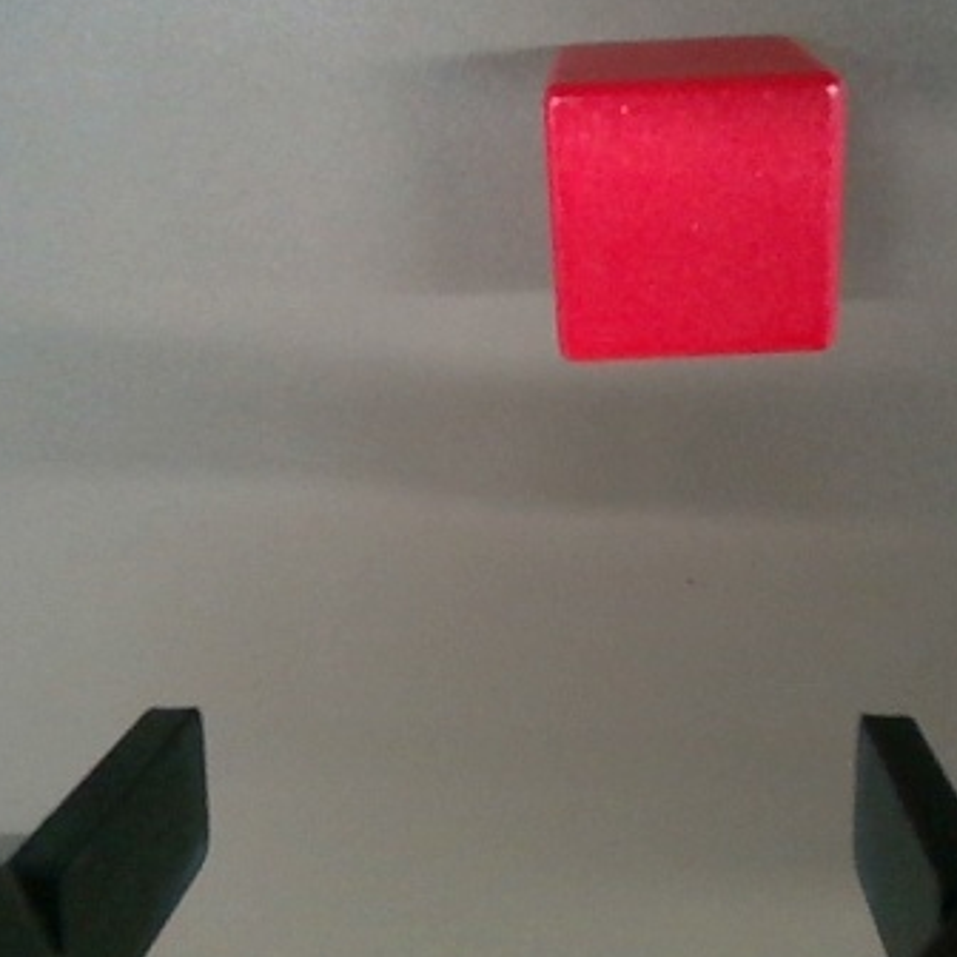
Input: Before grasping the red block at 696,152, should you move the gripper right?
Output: Yes
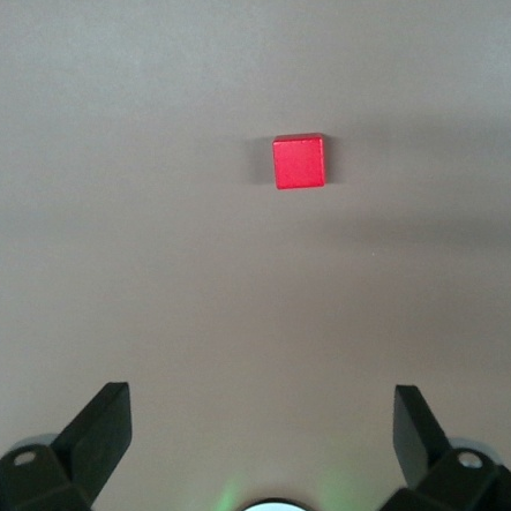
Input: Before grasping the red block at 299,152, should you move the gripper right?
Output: Yes
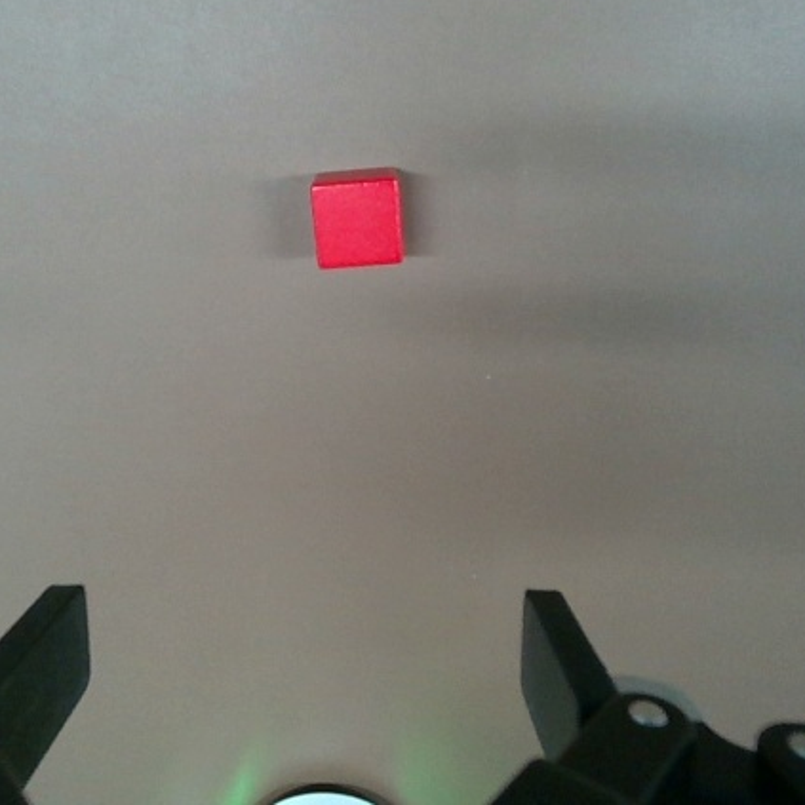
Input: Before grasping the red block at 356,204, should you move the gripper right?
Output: Yes
